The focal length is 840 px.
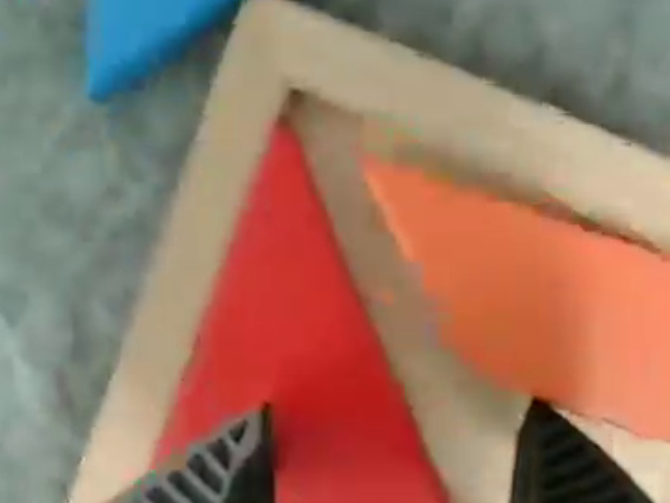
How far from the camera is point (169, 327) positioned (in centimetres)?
12.7

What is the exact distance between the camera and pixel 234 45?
0.118m

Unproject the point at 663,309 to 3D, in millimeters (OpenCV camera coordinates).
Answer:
(45, 8, 115)

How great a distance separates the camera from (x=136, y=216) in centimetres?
13.1

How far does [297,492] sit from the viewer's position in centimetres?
12.9

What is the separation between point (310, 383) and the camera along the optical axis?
4.94 inches

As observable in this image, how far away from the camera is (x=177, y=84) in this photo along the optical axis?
130 mm

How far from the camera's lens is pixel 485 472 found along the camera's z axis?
0.133 meters

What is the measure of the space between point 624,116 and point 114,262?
0.268 ft

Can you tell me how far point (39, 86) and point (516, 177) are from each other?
0.236 ft

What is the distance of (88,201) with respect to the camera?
5.14 inches

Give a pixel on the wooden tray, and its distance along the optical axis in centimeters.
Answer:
(552, 153), 11.6 centimeters

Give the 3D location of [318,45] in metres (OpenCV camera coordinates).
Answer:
(-0.002, -0.028, 0.117)

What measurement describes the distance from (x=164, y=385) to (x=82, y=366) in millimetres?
16

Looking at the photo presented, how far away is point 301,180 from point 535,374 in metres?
0.043
